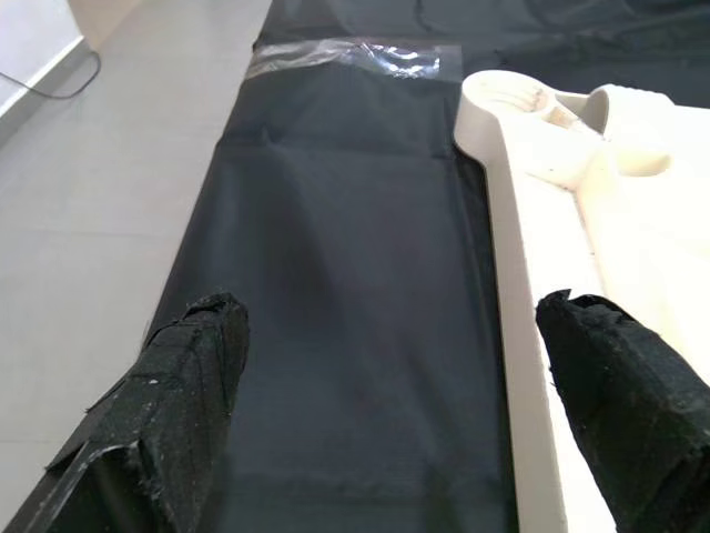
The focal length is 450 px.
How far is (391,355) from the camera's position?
0.535 feet

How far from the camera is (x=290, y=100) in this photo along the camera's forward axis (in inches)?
10.69

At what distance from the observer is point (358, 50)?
1.046 ft

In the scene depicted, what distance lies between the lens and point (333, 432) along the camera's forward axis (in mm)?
144

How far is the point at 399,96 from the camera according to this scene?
0.916 feet

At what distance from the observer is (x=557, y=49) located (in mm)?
336

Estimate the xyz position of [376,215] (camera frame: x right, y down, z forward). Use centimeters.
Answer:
(0.9, -2.2, 20.9)

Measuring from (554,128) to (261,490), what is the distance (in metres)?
0.195

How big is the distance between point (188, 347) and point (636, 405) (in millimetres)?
71

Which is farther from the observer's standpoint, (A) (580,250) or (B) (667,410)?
(A) (580,250)

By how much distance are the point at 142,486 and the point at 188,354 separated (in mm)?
20

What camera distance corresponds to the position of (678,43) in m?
0.354

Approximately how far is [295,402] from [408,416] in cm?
3.8

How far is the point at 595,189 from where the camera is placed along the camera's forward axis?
210mm

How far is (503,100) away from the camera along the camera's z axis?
23.7 centimetres

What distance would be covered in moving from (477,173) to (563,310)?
15.6cm

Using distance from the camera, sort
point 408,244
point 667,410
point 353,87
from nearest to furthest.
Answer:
point 667,410
point 408,244
point 353,87

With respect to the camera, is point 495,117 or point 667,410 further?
point 495,117

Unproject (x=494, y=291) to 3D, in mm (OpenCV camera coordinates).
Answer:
(56, 11, 186)

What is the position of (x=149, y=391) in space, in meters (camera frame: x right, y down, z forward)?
(-0.030, 0.018, 0.065)

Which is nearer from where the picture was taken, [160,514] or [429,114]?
[160,514]

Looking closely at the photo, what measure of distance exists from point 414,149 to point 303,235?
87 mm

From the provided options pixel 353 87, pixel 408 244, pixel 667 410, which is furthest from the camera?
pixel 353 87
